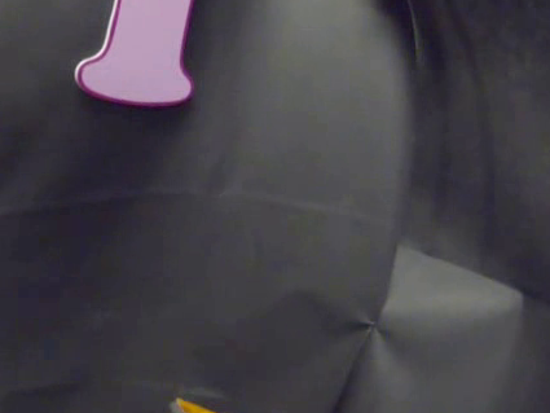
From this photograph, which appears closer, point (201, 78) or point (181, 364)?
point (201, 78)

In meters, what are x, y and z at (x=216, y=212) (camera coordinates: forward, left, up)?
(0.561, 0.077, -0.010)

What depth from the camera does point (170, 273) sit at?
1.849 ft

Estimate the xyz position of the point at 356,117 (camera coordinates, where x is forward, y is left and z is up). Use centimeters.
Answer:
(52.5, -11.2, 12.6)

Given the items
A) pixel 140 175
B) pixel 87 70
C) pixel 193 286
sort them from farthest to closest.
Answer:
pixel 193 286 > pixel 140 175 > pixel 87 70

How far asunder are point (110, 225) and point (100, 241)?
0.027 meters

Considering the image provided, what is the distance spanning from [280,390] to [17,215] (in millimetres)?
482

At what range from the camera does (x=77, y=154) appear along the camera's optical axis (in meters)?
0.443

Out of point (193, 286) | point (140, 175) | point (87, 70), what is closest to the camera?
point (87, 70)

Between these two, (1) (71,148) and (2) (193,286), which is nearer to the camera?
(1) (71,148)

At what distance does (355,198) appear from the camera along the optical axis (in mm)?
545

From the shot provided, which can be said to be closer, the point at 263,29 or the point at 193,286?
the point at 263,29

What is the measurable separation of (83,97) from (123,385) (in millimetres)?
505

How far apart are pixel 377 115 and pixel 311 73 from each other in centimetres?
9.9

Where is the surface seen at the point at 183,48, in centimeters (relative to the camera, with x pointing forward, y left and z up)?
(47.6, 9.0, 21.8)

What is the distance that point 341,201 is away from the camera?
547mm

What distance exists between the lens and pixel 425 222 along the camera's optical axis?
545 mm

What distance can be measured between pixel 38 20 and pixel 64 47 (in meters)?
0.046

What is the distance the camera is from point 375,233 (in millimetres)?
551

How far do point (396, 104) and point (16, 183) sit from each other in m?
0.479

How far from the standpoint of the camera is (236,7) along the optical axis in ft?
1.609

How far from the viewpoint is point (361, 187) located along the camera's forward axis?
1.777 feet

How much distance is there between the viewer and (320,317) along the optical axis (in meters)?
0.580
